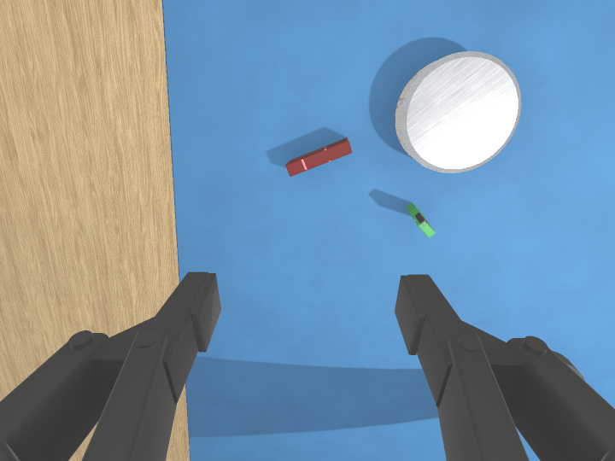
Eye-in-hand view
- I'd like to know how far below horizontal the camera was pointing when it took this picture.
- approximately 68 deg
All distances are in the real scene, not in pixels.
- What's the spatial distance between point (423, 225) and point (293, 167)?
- approximately 5 inches
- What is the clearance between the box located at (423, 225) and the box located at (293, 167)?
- approximately 3 inches
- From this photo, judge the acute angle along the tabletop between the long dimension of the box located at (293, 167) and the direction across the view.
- approximately 22 deg
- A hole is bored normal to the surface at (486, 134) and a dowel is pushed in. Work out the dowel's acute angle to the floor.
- approximately 90 deg
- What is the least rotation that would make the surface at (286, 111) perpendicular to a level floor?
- approximately 90 deg
